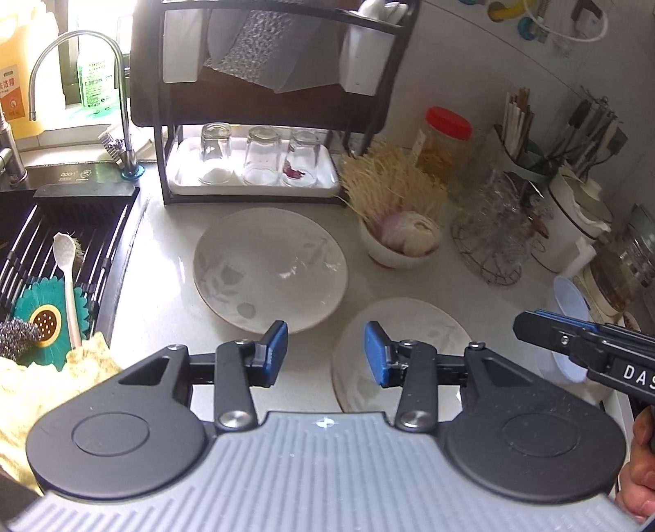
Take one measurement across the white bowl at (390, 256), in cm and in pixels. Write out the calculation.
Actual span ≈ 8.9 cm
Opposite edges: (361, 237), (423, 263)
Apparent span = √((423 − 361)² + (263 − 237)²) = 67 px
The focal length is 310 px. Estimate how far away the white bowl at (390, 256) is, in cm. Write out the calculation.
Distance = focal length × actual span / apparent span = 310 × 8.9 / 67 = 41.2 cm
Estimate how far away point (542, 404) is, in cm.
5.5
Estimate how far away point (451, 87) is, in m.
0.495
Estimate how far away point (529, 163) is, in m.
0.546
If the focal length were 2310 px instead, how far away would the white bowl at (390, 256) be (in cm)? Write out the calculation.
Distance = focal length × actual span / apparent span = 2310 × 8.9 / 67 = 306.9 cm
